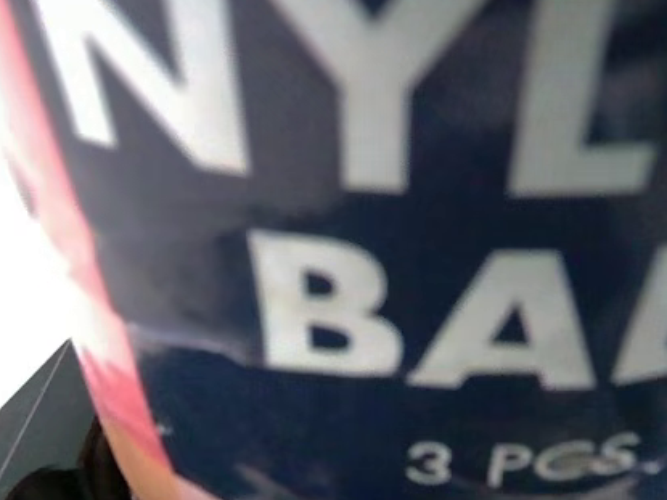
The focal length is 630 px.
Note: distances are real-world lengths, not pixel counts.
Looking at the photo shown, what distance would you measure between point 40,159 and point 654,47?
0.130ft

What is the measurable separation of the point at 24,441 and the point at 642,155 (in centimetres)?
6.1

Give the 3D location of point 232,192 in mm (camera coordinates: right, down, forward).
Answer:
(-6, -4, 40)

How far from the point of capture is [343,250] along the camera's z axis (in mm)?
40

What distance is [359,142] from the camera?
0.04 m

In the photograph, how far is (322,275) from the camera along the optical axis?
4.2 centimetres

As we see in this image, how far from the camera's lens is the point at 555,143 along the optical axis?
35mm

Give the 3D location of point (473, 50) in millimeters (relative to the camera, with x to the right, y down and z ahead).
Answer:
(7, -11, 33)

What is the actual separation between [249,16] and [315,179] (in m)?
0.01

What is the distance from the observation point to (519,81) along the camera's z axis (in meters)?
0.03

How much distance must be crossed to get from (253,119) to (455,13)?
0.043 ft

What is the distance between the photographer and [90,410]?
0.07 metres

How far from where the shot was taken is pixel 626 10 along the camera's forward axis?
0.101 feet

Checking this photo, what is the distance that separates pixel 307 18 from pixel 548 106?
0.01m

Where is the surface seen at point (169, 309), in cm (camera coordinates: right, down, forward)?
(-1.2, 0.4, 4.8)

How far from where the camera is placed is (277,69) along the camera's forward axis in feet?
0.12

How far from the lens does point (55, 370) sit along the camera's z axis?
0.07 meters
